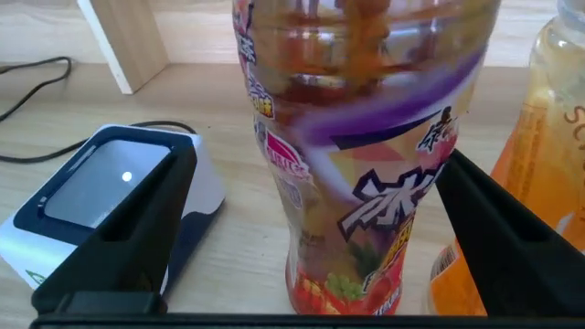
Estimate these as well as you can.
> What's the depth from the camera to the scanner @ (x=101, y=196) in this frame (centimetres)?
Depth: 18.0 centimetres.
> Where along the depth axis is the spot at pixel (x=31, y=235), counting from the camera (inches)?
I'd say 6.4 inches.
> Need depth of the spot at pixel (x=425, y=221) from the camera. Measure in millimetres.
Looks like 217 millimetres.
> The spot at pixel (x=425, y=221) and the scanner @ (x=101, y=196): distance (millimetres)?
The distance is about 216 millimetres.
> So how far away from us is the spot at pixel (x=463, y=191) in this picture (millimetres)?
The spot at pixel (x=463, y=191) sits about 95 millimetres away.
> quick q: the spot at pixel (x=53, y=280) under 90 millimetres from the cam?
yes
